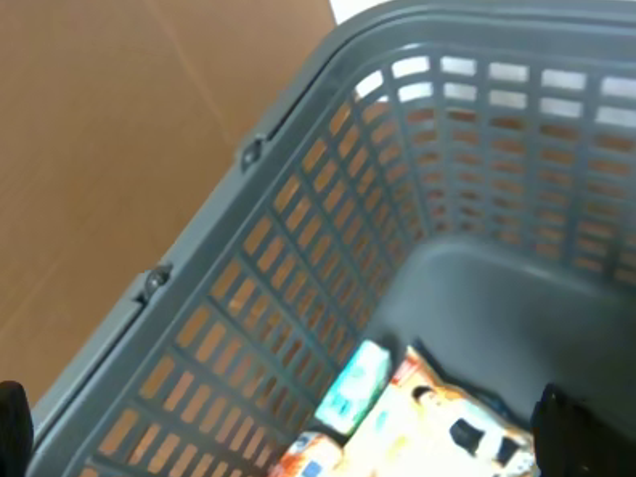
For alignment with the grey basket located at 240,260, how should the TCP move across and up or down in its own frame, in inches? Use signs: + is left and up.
[0.9, -3.7]
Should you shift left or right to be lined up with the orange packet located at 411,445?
right
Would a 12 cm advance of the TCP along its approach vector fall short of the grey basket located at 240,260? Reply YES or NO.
YES
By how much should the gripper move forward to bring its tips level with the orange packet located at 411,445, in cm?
20.7
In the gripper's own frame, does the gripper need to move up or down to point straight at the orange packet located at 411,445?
down
